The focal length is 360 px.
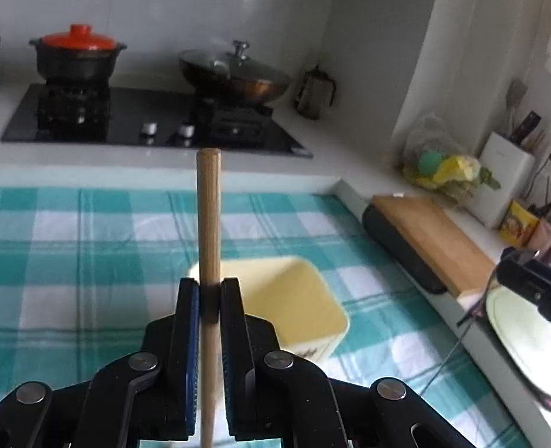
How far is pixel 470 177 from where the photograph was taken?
2.982ft

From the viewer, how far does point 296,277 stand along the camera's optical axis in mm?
456

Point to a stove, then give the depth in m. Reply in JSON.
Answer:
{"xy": [150, 125], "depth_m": 0.748}

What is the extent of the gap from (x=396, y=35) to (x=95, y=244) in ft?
3.270

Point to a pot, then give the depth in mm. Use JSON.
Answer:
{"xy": [79, 60], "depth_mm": 672}

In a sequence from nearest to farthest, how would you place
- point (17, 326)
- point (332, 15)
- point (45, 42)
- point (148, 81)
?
point (17, 326) < point (45, 42) < point (148, 81) < point (332, 15)

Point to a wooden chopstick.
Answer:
(209, 231)

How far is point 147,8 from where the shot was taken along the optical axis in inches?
37.10

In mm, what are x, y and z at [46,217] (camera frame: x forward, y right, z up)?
(532, -387, 6)

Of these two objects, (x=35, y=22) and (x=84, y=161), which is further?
(x=35, y=22)

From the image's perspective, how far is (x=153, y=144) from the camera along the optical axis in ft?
2.431

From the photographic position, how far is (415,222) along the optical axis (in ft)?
2.509

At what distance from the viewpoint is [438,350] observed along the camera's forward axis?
0.572m

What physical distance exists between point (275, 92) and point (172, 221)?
0.478m

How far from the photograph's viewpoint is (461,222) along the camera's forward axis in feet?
2.996

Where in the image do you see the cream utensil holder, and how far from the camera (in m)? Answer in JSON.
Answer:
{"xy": [297, 302], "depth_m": 0.451}

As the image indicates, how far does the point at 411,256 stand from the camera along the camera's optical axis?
69.9 cm

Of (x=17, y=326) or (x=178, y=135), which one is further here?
(x=178, y=135)

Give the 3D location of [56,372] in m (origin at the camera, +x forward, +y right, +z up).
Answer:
(0.339, -0.241, -0.178)

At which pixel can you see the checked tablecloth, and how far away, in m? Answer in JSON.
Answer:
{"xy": [20, 278], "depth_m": 0.418}

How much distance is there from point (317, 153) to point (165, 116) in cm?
42.3

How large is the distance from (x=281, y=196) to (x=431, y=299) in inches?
15.67
